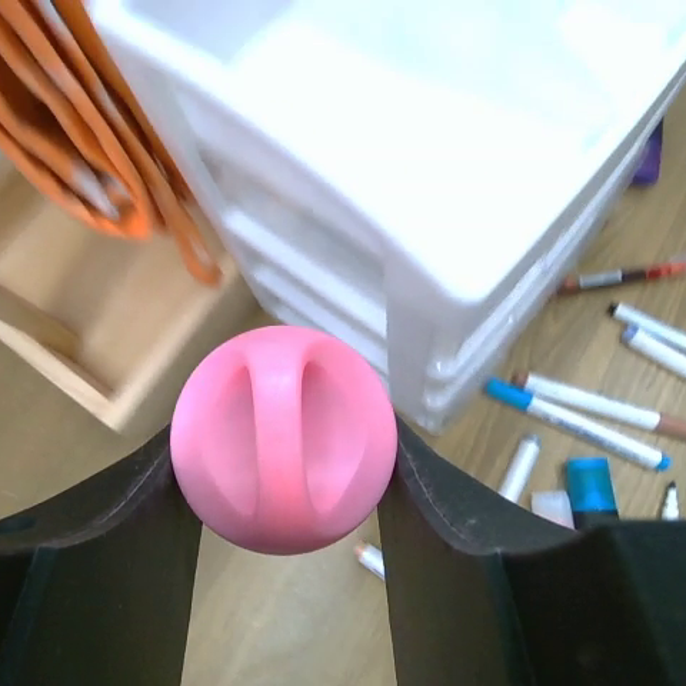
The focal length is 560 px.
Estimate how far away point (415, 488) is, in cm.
9.1
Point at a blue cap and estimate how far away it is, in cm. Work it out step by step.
Position in the image: (590, 492)
Edge pixels: (591, 458), (591, 510)
Span in the image = 510 - 458 = 52 px
Physical span ~ 3.3 cm
Distance from the camera = focal length * physical span / span in the image = 560 * 3.3 / 52 = 35.5 cm
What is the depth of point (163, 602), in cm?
9.9
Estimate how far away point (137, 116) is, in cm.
24.3
